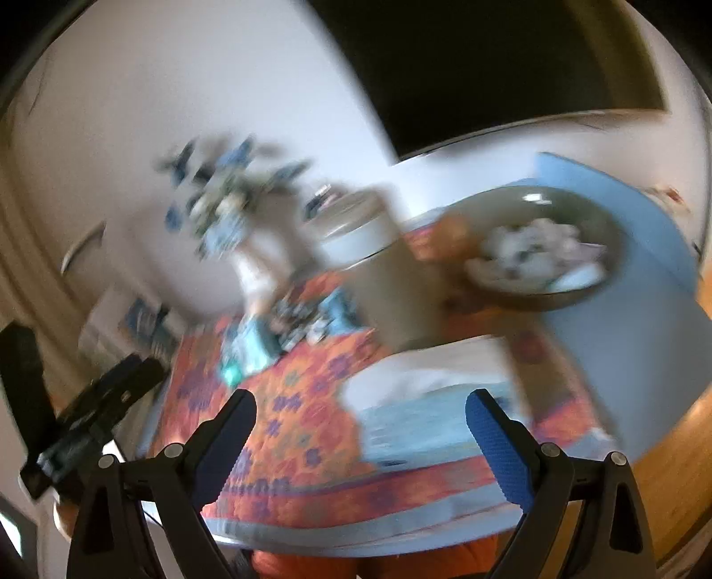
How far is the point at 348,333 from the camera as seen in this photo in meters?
0.42

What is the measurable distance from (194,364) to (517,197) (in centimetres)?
78.6

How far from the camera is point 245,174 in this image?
0.49 metres

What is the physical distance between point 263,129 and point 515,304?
546mm

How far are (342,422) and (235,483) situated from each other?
185mm

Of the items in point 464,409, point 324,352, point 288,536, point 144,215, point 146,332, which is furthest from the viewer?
point 146,332

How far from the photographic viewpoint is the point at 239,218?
45.0 cm

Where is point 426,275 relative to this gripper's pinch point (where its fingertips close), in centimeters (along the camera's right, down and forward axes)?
(5.8, -7.2, 10.3)

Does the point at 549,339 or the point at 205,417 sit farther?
the point at 205,417

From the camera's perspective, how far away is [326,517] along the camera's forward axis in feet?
0.75

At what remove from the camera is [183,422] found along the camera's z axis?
453mm

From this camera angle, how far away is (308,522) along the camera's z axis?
0.23 meters

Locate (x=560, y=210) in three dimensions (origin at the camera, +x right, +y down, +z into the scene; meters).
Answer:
(0.312, -0.162, 0.318)

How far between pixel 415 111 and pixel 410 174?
17.4 cm

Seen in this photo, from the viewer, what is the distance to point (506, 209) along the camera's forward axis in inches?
15.06

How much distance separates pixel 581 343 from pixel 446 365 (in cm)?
18.0

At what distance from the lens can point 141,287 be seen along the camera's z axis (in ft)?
1.91

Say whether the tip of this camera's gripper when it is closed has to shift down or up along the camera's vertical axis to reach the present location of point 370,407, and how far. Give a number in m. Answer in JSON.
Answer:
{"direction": "down", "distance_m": 0.039}

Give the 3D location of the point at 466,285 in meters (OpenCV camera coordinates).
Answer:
(0.148, -0.041, 0.357)

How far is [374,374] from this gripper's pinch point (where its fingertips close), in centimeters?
9.1

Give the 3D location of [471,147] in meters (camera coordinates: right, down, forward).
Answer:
(0.246, -0.364, 0.477)

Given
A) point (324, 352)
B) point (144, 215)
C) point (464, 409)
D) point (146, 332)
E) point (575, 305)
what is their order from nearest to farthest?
1. point (464, 409)
2. point (575, 305)
3. point (324, 352)
4. point (144, 215)
5. point (146, 332)

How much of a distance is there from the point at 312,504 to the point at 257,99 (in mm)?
670

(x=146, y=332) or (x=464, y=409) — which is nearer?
(x=464, y=409)

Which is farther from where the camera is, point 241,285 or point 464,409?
point 241,285

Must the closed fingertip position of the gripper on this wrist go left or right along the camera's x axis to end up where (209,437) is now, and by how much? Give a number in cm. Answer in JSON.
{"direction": "left", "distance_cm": 4.8}

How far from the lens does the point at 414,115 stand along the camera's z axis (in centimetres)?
36.2
